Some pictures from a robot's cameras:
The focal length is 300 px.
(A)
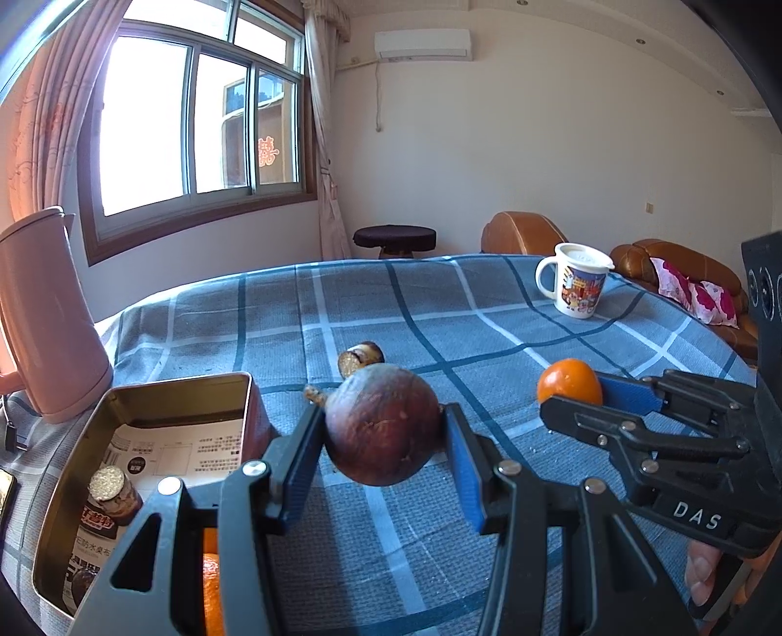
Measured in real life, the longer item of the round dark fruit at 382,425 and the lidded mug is the lidded mug.
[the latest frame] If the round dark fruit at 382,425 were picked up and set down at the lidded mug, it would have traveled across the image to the right.
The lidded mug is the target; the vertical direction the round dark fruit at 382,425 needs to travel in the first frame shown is up.
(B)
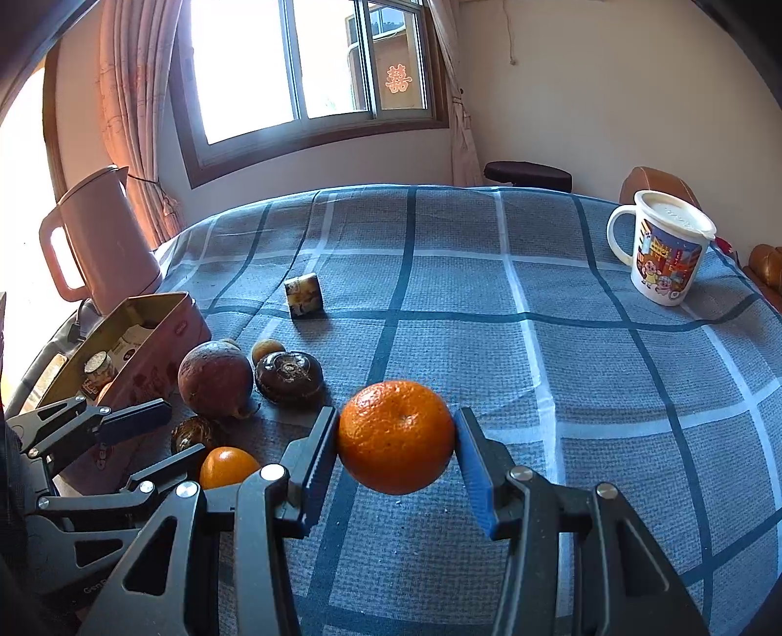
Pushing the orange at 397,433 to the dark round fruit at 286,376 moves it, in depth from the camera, farther
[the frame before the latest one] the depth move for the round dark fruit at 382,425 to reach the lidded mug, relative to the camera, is farther
